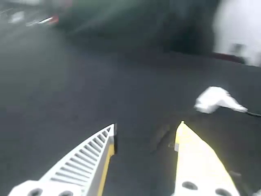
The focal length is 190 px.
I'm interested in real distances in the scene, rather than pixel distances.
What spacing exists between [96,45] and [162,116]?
0.243 metres

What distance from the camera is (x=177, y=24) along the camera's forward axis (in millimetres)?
451

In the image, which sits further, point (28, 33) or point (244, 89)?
point (28, 33)

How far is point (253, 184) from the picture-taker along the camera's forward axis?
0.841 ft

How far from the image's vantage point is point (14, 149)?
0.846ft

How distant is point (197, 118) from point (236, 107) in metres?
0.088

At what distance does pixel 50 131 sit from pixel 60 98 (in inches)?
2.61

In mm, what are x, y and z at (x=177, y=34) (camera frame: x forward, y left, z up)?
(467, -129, 154)

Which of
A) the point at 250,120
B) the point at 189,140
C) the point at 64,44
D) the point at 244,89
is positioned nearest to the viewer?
the point at 189,140

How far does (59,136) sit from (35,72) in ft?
0.528

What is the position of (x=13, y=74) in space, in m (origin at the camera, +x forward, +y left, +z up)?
(0.356, 0.215, 0.040)

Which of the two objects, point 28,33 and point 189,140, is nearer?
point 189,140

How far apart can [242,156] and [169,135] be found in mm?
112

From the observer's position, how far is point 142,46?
0.464 meters

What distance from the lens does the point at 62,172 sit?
82mm

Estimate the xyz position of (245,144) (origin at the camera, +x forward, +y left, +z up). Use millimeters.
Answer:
(299, -192, -78)

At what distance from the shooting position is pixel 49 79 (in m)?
0.355

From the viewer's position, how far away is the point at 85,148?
9.9 cm

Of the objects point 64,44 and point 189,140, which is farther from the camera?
point 64,44

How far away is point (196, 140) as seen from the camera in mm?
102

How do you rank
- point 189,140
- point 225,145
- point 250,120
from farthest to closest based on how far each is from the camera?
point 250,120 > point 225,145 > point 189,140

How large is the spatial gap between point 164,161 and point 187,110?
11.0cm

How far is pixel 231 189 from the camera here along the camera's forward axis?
0.232 feet
